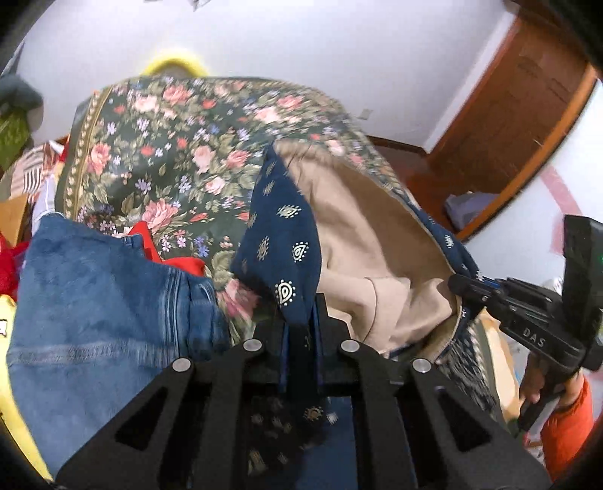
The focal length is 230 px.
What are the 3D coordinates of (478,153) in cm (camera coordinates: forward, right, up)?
(134.5, 139.9, 70.5)

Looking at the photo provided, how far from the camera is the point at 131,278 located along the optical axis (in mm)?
148

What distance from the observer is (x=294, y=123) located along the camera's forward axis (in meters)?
0.43

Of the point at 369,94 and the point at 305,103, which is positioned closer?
the point at 305,103

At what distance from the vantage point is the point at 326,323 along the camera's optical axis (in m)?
0.09

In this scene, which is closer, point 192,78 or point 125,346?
point 125,346

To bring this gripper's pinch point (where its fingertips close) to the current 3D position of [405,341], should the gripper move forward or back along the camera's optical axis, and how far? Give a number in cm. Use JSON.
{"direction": "forward", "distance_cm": 3.9}

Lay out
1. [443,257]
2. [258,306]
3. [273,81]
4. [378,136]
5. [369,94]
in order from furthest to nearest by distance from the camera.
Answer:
1. [378,136]
2. [369,94]
3. [273,81]
4. [258,306]
5. [443,257]

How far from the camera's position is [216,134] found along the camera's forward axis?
0.38 meters

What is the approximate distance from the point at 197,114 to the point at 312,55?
100.5cm

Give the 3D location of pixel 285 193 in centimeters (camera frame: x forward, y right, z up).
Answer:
(13.9, -1.0, 3.0)

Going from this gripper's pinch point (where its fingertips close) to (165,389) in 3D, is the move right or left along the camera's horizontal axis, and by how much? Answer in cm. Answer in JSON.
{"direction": "left", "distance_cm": 4.3}

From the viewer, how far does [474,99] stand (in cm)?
122.6

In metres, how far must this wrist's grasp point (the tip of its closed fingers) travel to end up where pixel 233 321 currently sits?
0.13

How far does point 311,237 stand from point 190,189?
31.4cm

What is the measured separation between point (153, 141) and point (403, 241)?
39.0 cm

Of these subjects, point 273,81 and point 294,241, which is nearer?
point 294,241

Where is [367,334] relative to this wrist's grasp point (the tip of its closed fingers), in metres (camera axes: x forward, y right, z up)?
(0.018, 0.046, -0.029)

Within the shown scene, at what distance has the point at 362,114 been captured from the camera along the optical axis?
142.4cm

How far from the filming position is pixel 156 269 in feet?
0.59

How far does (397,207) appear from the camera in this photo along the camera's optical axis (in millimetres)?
198

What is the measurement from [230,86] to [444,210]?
1639 mm

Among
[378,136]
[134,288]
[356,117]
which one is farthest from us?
[378,136]

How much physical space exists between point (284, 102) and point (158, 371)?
54.0cm

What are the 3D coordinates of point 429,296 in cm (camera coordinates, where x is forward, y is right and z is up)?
(17.3, 10.9, -4.6)

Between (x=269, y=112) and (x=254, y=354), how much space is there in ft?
1.61

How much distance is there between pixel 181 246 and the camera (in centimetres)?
26.8
